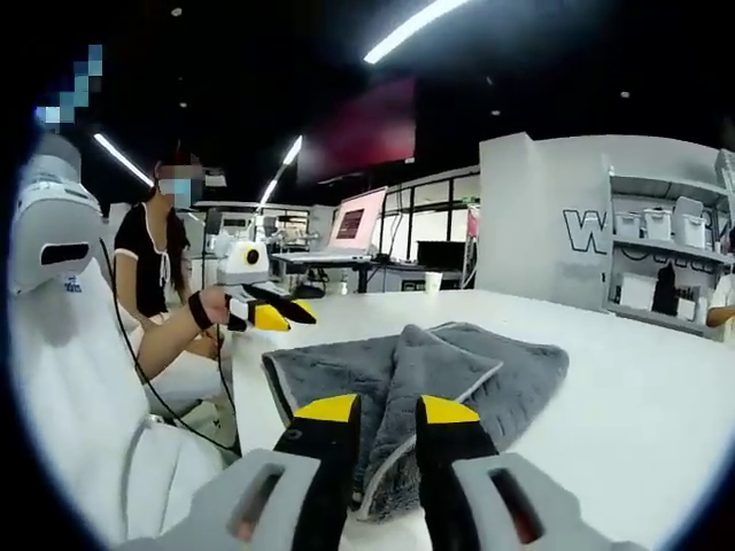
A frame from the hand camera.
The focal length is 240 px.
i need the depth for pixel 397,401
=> Estimated at 177 mm.
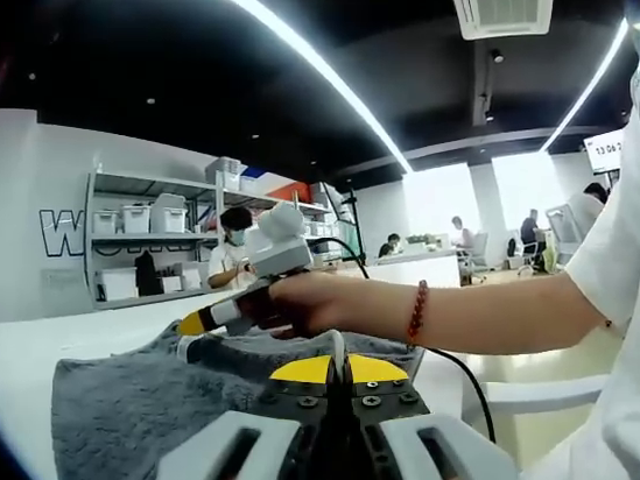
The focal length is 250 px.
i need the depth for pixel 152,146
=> Estimated at 2476 mm.
